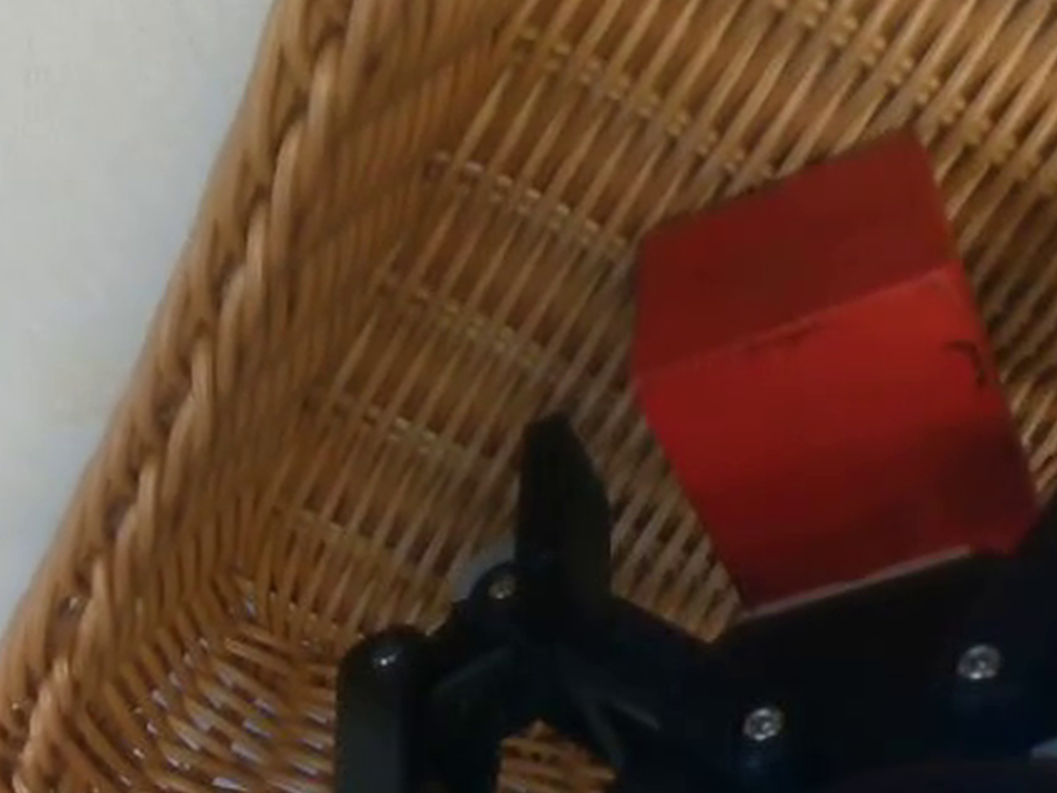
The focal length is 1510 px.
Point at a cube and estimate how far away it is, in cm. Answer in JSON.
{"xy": [826, 365], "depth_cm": 21.2}
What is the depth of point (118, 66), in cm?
25.8
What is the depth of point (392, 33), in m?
0.196
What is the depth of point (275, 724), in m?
0.310
